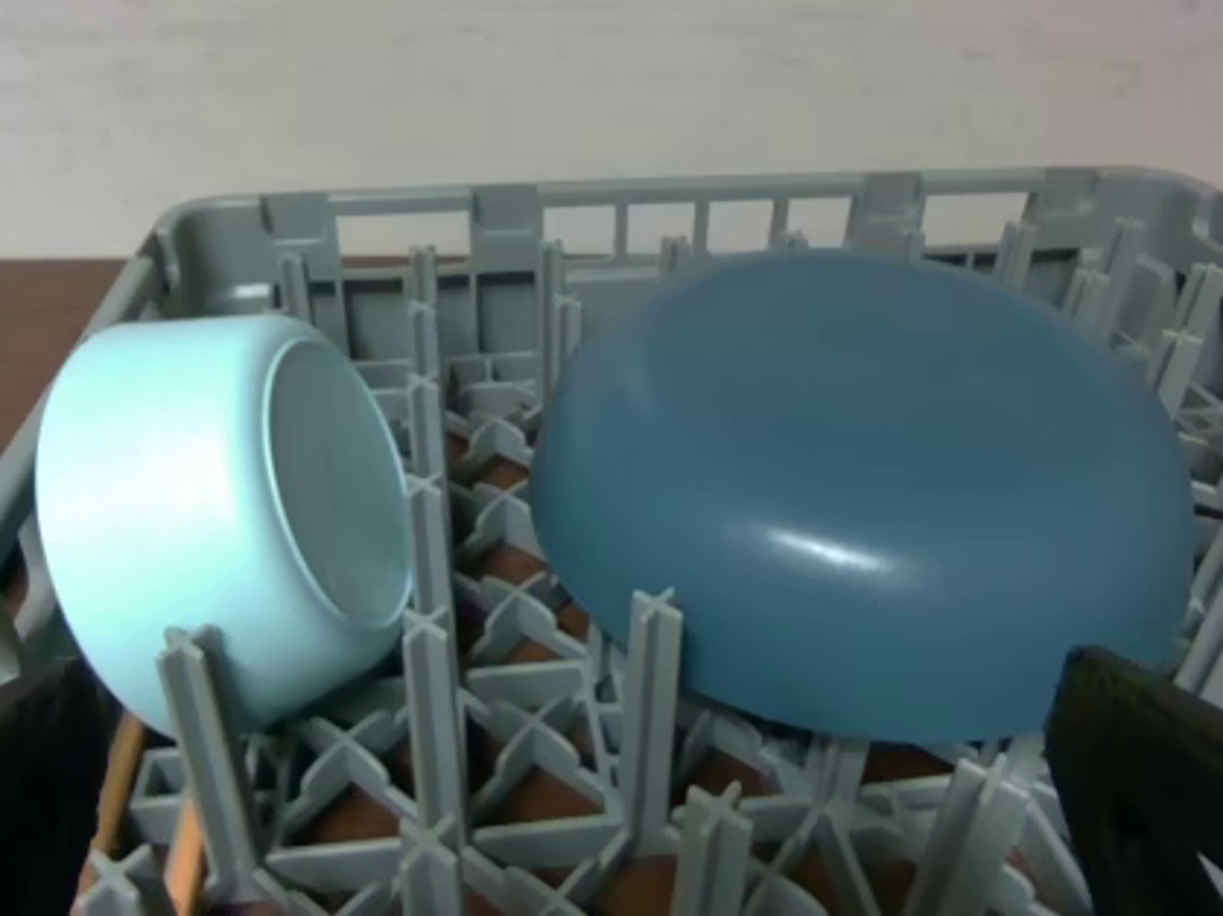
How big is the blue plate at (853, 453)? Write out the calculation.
Actual size ≈ 17.5 cm
Edges: (538, 454), (1192, 538)
Size in the image = √((1192 − 538)² + (538 − 454)²) = 659 px
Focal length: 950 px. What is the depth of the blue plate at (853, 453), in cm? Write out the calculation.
Distance = focal length × actual size ÷ size in the image = 950 × 17.5 ÷ 659 = 25.2 cm
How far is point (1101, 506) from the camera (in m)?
0.231
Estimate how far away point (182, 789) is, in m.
0.261
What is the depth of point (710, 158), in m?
0.594
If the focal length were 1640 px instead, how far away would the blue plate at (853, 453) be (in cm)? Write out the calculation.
Distance = focal length × actual size ÷ size in the image = 1640 × 17.5 ÷ 659 = 43.6 cm
